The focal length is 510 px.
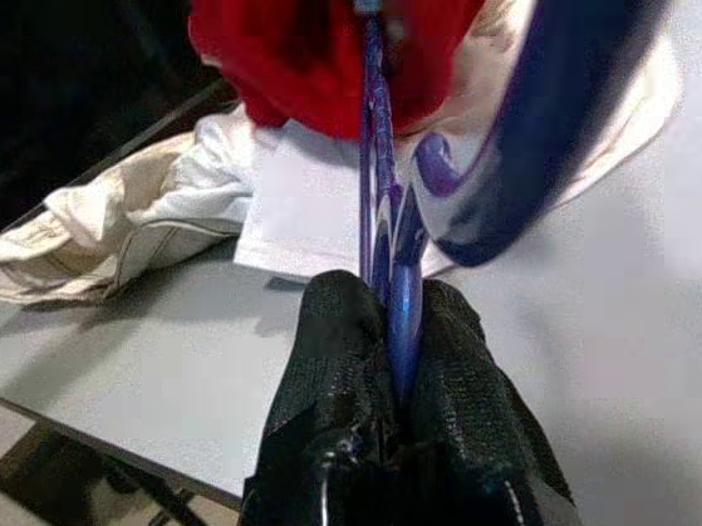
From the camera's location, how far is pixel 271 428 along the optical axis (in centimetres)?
6.2

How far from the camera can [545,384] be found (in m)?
0.165

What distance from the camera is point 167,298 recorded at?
349 mm

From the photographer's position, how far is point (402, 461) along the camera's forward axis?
0.205ft

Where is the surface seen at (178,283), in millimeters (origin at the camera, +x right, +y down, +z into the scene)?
(-124, 15, 358)

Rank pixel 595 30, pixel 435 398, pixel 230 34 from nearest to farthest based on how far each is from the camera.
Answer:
pixel 595 30
pixel 435 398
pixel 230 34

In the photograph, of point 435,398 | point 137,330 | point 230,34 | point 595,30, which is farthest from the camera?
point 137,330

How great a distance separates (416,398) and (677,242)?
17.2 centimetres

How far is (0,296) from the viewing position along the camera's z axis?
1.432ft

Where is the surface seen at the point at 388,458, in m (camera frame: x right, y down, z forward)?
(0.005, 0.024, 0.061)

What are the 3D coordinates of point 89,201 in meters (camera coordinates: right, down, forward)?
(-0.192, -0.045, 0.361)

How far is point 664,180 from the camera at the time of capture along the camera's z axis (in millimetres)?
224

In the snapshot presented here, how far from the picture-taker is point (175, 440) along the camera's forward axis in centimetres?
22.4

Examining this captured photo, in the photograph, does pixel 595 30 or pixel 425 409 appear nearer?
pixel 595 30

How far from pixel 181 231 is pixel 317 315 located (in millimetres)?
302

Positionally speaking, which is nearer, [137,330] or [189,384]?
[189,384]

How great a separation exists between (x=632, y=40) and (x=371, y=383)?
46 millimetres

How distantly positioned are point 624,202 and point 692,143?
0.171ft

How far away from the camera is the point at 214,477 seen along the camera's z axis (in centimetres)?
19.5

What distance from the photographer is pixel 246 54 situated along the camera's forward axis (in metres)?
0.210

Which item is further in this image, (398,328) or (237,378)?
(237,378)

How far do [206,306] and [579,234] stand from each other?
21.6 cm

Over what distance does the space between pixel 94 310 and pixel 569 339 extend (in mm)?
348
